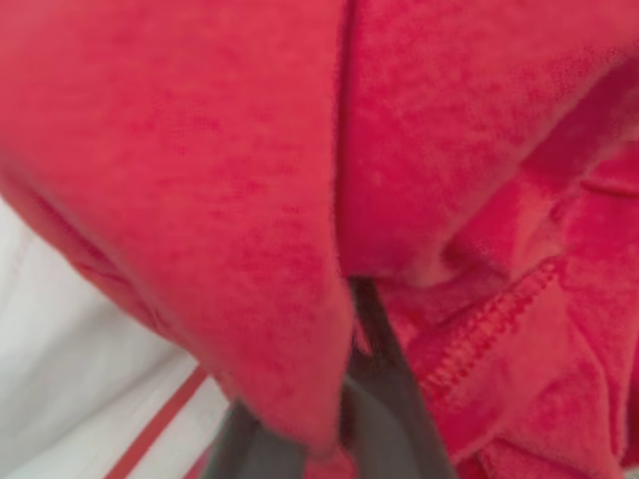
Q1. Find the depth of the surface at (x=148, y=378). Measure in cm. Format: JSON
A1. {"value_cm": 11.9}

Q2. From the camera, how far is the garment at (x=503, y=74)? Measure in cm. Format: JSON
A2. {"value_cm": 6.4}

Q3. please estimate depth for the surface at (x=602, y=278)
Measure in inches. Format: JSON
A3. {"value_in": 4.5}

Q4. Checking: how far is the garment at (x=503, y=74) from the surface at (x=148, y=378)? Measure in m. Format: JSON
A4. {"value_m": 0.090}

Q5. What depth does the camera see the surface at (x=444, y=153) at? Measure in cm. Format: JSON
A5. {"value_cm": 6.7}

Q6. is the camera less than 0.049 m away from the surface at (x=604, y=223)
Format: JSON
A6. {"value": false}

